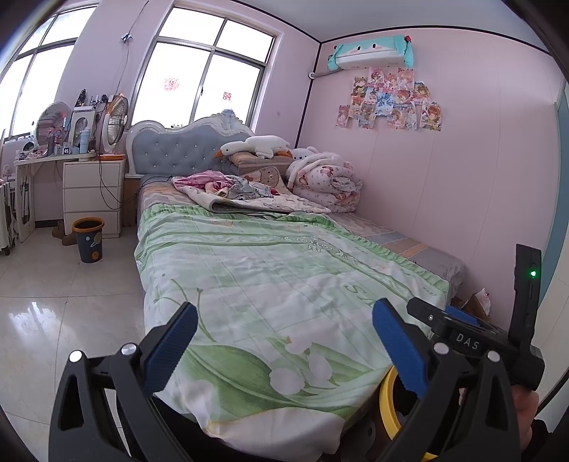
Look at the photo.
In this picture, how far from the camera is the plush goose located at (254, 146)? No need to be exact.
approx. 197 cm
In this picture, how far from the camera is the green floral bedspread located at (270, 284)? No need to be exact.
approx. 50 cm
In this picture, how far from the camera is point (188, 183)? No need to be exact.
approx. 131 cm
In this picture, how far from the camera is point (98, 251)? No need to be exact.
approx. 116 cm
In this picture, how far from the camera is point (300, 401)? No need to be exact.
approx. 24 cm
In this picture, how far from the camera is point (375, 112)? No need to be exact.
approx. 180 cm
